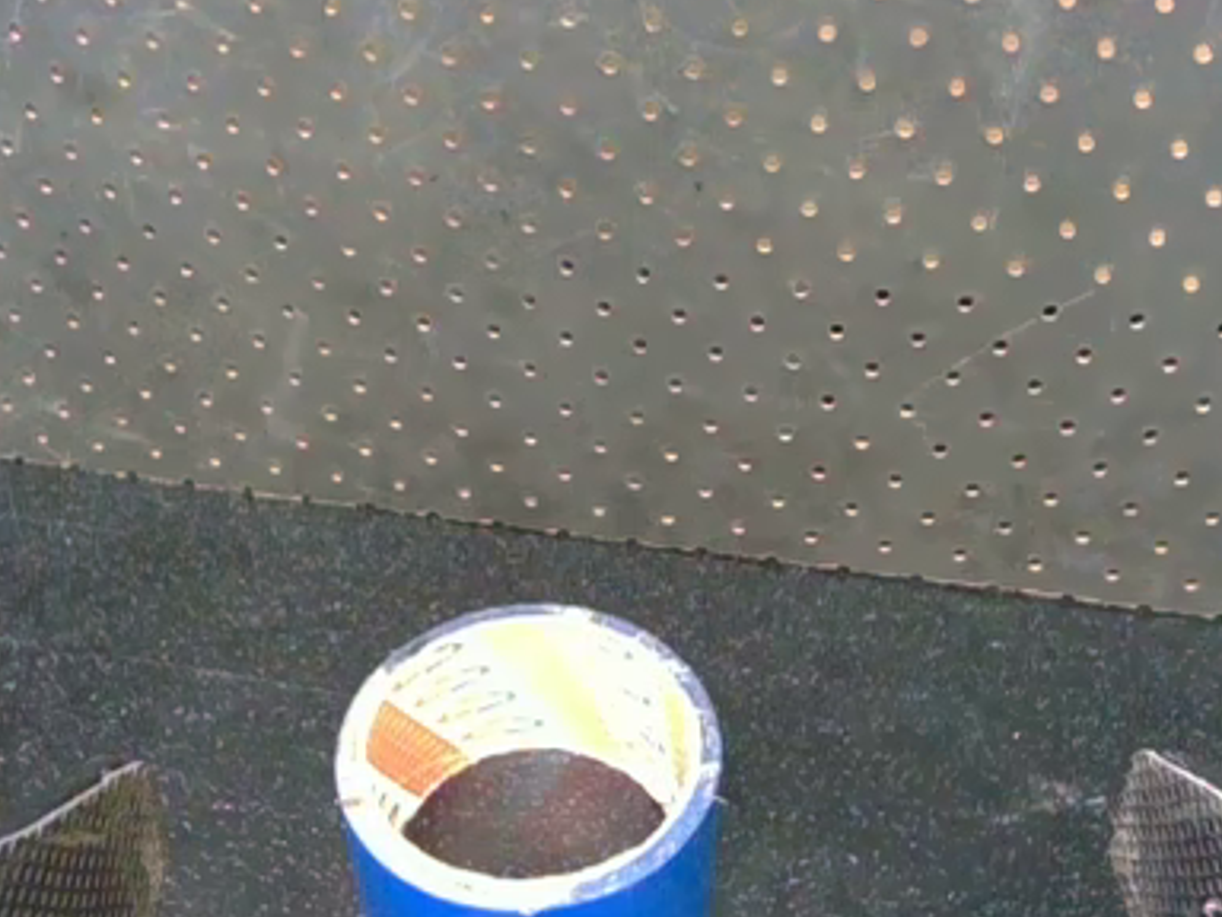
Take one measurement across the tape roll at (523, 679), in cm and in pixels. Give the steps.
Real size ~ 7.6 cm
Edge pixels: (345, 811), (714, 811)
Size in the image = 714 - 345 = 369 px
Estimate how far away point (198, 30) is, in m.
0.340
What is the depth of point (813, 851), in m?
0.263
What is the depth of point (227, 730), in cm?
30.3
